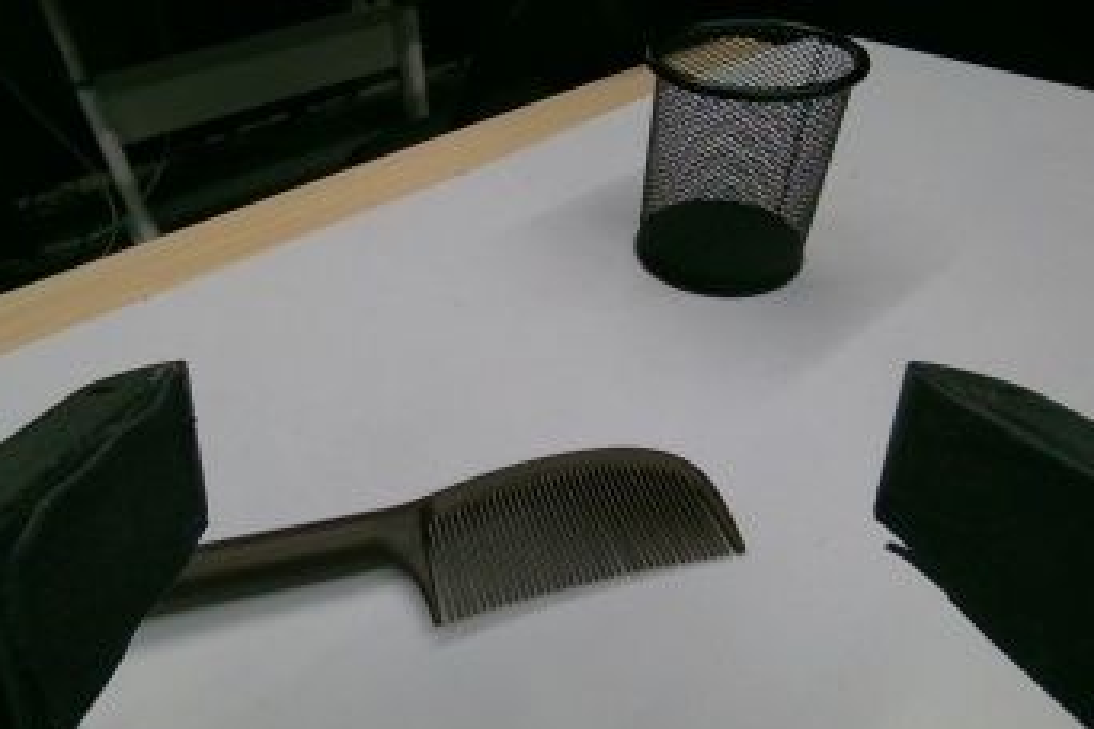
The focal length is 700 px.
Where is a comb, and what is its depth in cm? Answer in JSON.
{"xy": [580, 519], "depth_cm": 23.8}
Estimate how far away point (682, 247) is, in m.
0.33
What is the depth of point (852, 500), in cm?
24.4
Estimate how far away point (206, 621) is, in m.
0.22
